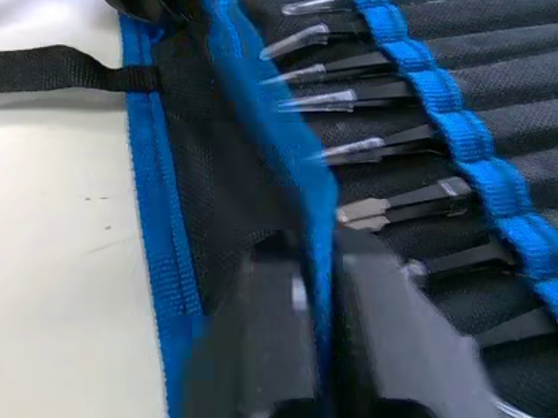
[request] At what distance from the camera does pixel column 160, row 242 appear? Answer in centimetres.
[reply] 14 cm
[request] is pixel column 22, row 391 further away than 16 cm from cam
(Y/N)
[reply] N
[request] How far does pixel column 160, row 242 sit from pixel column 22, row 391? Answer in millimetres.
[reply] 49 mm
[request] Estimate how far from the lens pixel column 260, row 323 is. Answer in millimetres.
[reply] 66 mm
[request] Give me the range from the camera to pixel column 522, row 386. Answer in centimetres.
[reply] 11 cm
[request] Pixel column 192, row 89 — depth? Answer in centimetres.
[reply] 17 cm
